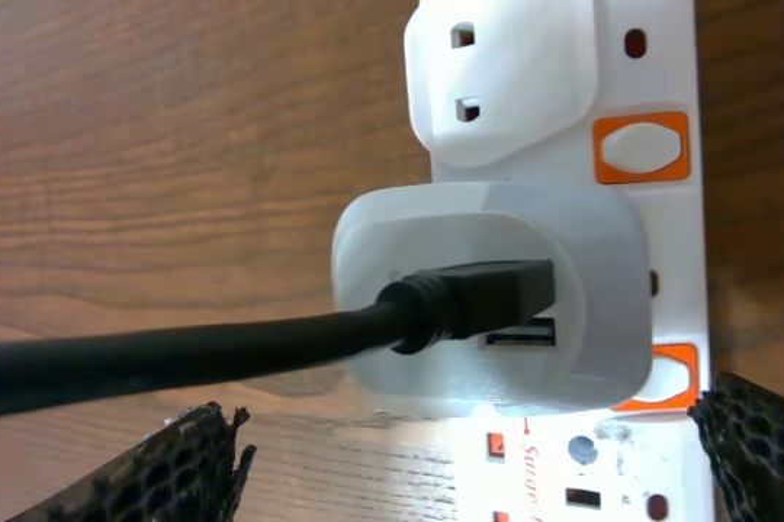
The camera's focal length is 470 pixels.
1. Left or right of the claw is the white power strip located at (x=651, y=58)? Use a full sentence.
With the gripper as reference, the white power strip located at (x=651, y=58) sits to the right.
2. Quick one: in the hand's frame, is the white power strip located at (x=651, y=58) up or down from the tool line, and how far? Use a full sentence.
The gripper's vertical error to the white power strip located at (x=651, y=58), expressed in its own frame, is 6.8 cm up.
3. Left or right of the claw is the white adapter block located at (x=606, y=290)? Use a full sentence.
With the gripper as reference, the white adapter block located at (x=606, y=290) sits to the right.
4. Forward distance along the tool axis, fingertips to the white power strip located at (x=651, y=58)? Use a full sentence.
The axial distance from the jaws to the white power strip located at (x=651, y=58) is 4.3 cm.
